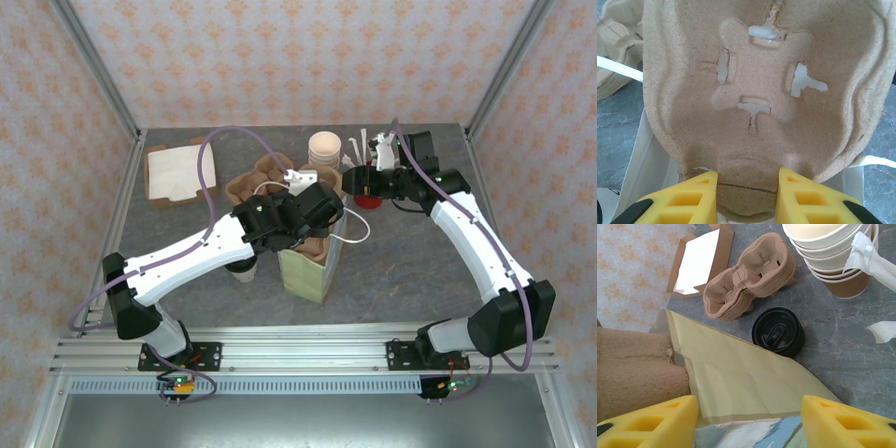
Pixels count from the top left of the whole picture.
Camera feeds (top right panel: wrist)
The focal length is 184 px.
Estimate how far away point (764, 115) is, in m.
0.11
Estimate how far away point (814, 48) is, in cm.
9.6
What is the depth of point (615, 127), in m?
0.32
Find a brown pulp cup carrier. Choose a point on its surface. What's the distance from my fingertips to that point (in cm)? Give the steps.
Where the fingertips would meet: at (746, 180), depth ≈ 9.4 cm
Brown pulp cup carrier: at (761, 84), depth ≈ 11.0 cm
Forward = object depth − fingertip depth = 11.0 − 9.4 = 1.6 cm
Right of the fingertips ≈ 0.9 cm
Down from the fingertips ≈ -5.2 cm
Total distance = √(forward² + right² + down²) = √(1.6² + 0.9² + (-5.2)²) = 5.5 cm
